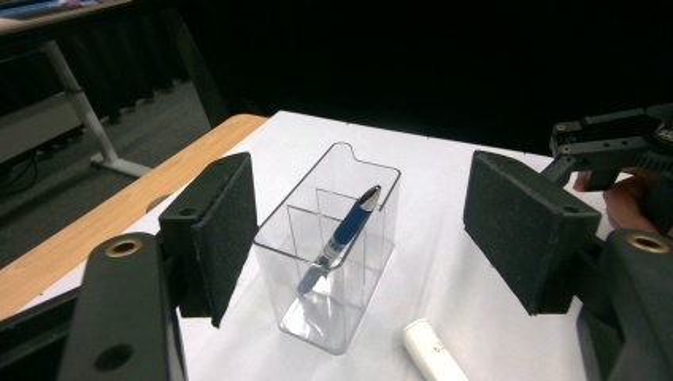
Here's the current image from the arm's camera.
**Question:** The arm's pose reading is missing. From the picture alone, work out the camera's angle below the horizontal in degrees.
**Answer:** 39 deg

